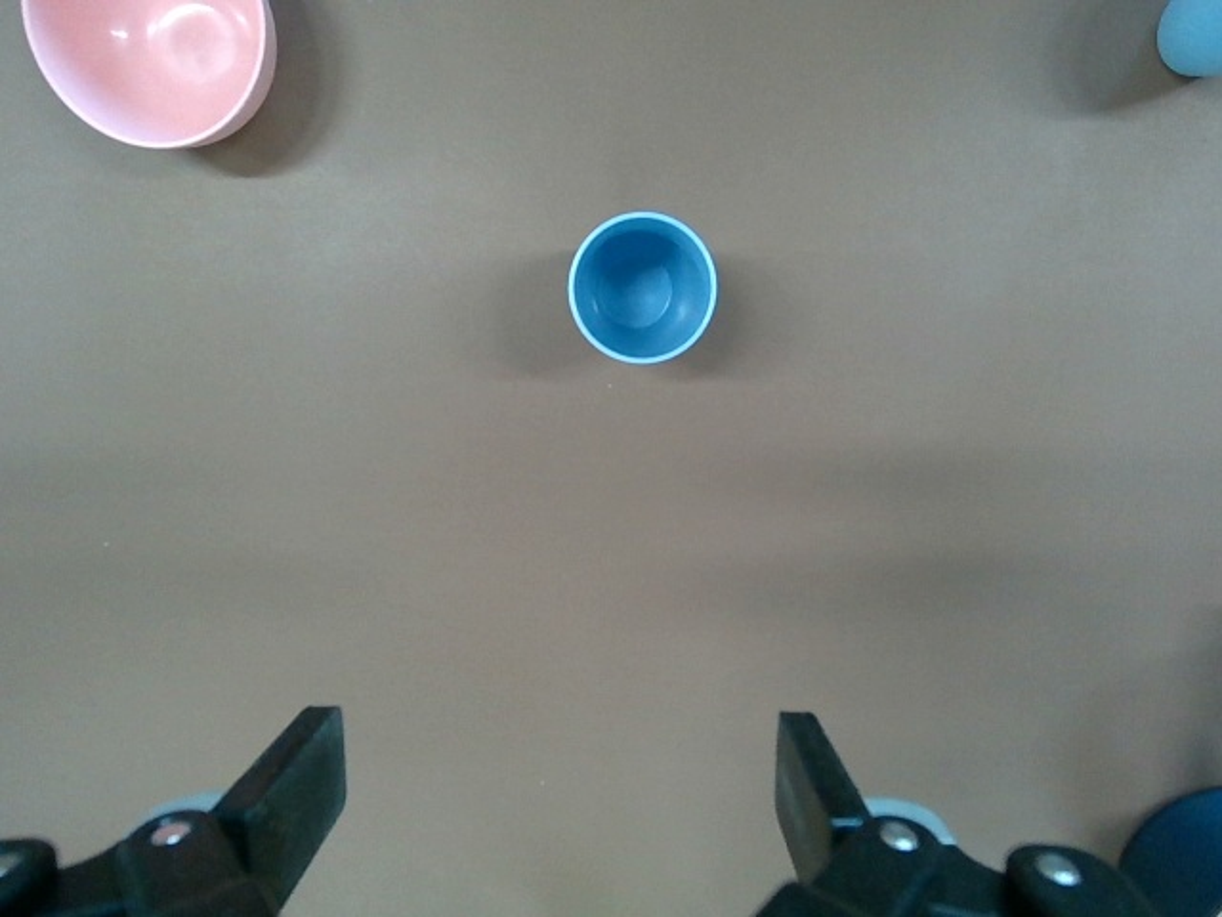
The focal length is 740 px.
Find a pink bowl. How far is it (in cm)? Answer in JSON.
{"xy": [163, 75], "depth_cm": 45.6}
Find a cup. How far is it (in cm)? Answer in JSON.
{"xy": [642, 276], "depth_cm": 48.8}
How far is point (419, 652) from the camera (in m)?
0.551
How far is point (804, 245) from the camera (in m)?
0.485
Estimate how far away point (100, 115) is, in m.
0.431
